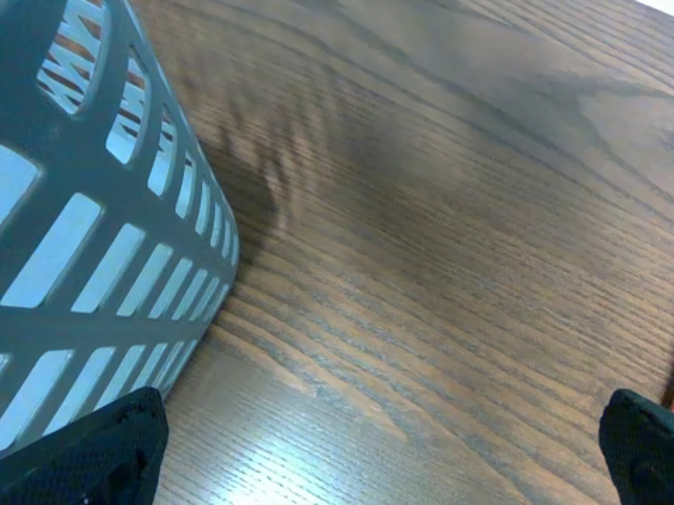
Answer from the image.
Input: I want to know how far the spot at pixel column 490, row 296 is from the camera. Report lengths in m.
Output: Roughly 0.274 m.
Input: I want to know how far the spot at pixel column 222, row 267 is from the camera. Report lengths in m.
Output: Roughly 0.240 m.
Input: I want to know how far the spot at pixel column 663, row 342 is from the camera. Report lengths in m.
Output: Roughly 0.263 m.
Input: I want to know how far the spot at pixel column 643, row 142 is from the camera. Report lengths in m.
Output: Roughly 0.290 m.
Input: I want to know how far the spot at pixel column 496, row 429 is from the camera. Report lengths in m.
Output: Roughly 0.258 m.
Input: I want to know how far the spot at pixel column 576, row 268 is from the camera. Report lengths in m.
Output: Roughly 0.275 m.
